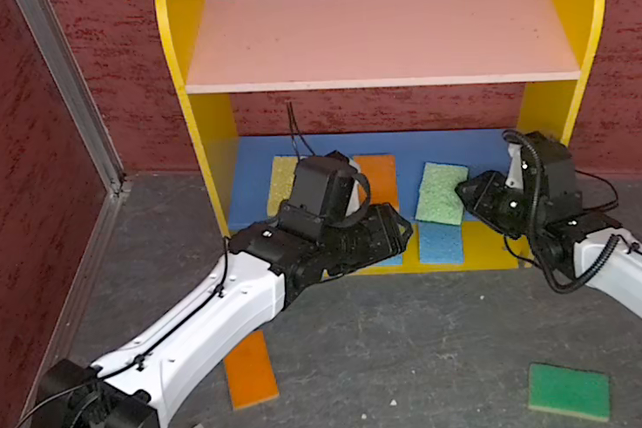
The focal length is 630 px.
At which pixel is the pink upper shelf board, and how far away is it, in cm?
(415, 37), 83.4 cm
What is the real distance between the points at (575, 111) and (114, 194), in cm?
89.9
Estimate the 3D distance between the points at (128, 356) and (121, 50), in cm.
75.1
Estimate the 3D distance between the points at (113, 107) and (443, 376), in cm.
76.5
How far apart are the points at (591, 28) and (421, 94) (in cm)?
41.0
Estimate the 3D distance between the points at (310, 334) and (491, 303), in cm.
30.4
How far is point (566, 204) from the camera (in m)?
0.772
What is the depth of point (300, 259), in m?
0.616
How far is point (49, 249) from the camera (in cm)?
105.4
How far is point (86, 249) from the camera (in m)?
1.181
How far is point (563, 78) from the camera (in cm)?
79.1
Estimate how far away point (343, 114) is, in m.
1.159
